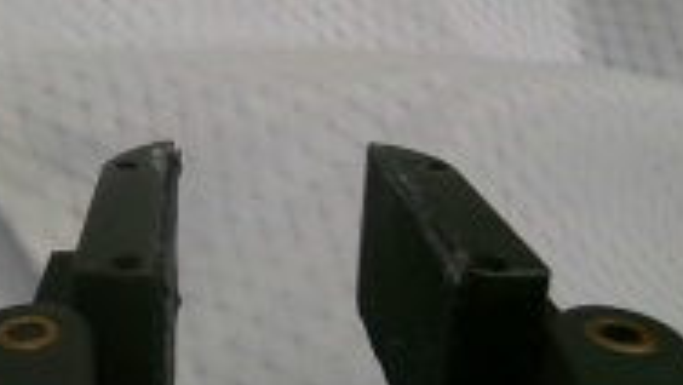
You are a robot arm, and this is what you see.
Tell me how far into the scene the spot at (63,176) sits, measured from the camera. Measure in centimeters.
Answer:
14.8 centimeters
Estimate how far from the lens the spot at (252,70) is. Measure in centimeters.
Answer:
17.6 centimeters
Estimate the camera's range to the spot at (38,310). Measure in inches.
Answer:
2.9 inches
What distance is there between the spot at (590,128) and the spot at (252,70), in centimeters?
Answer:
9.2 centimeters
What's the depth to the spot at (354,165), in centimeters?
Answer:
17.7 centimeters
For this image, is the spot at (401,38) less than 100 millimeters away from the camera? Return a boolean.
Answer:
False
